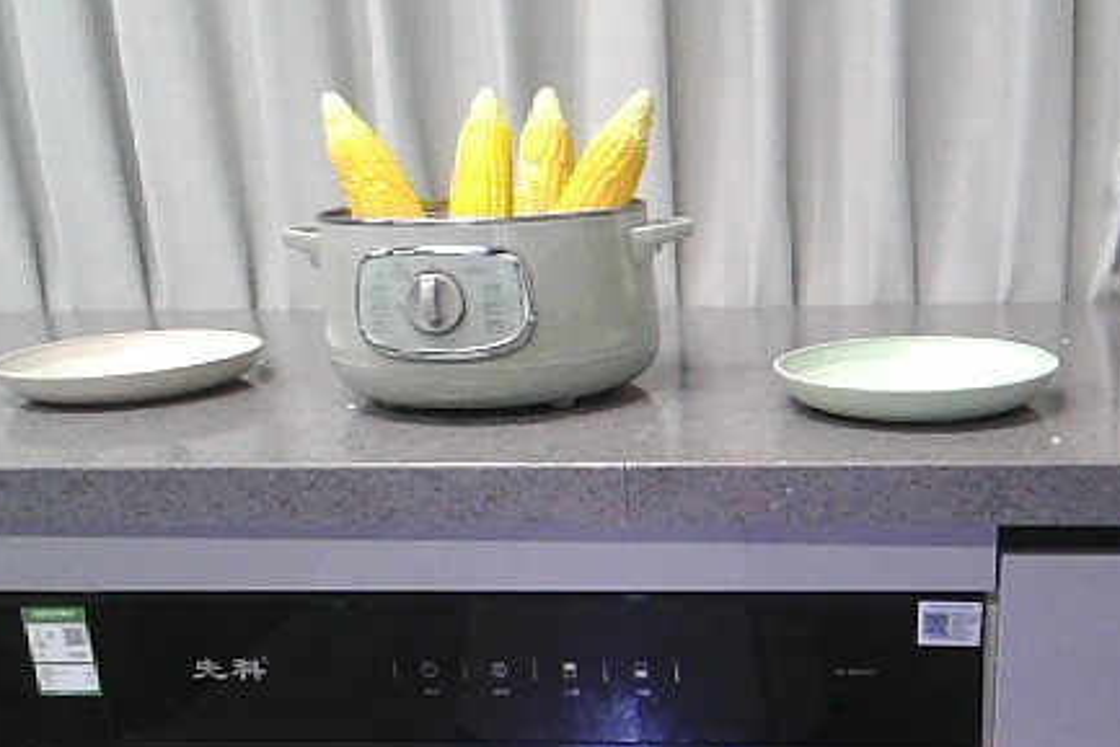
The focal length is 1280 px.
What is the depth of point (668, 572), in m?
0.842
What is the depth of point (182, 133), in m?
1.369
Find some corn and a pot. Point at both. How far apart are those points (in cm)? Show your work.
Corn: at (603, 179), depth ≈ 92.7 cm
Pot: at (523, 308), depth ≈ 88.1 cm
Difference across the image ≈ 11.4 cm
Depth difference = 92.7 - 88.1 = 4.6 cm
Straight-line distance = sqrt(difference across the image^2 + depth difference^2) = sqrt(11.4^2 + 4.6^2) = 12.3 cm
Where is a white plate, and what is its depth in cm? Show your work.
Pixel: (947, 386)
Opposite edges: (785, 378), (1048, 378)
Size in pixels = 1048 - 785 = 263 px
Physical size ≈ 18.8 cm
Depth = focal length * physical size / size in pixels = 1280 * 18.8 / 263 = 91.5 cm
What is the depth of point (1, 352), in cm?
119.9
